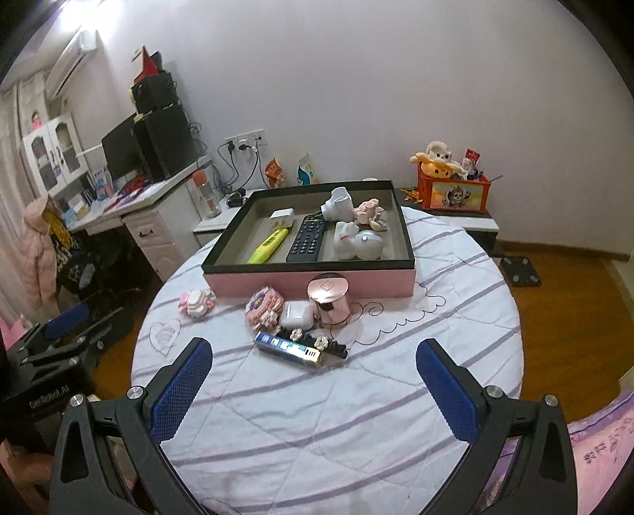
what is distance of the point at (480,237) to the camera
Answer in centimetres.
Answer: It's about 89.1 centimetres away.
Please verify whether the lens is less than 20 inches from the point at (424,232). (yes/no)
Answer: Yes
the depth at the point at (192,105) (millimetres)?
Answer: It's about 1033 millimetres away.
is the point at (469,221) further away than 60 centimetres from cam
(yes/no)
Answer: Yes
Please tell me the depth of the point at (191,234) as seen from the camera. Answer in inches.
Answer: Somewhere near 45.5 inches.
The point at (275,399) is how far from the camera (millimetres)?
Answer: Estimated at 224 millimetres.
